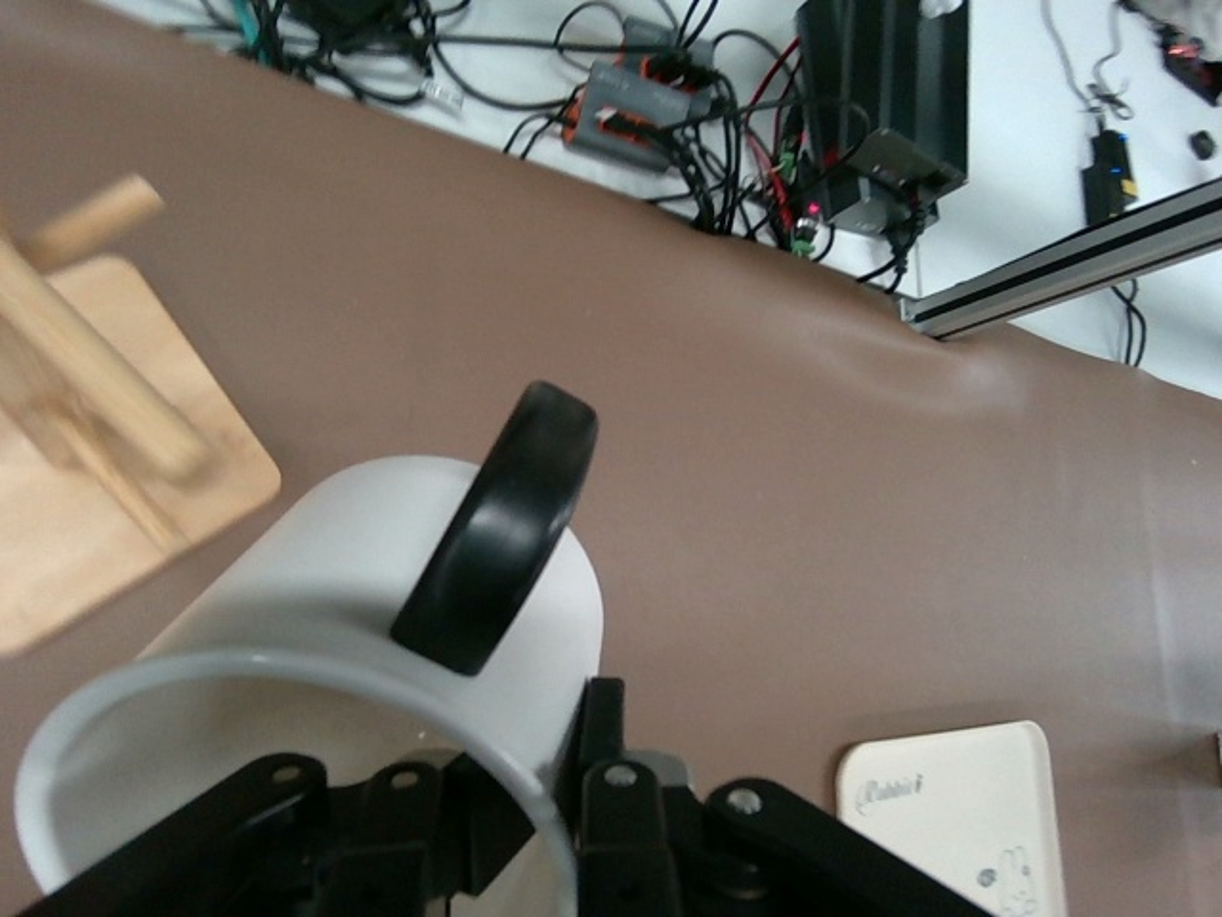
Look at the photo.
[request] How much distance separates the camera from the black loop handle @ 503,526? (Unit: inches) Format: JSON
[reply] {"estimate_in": 3.9}
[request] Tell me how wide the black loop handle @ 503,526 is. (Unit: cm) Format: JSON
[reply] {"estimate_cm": 1.4}
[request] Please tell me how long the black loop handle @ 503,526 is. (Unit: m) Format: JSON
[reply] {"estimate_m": 0.042}
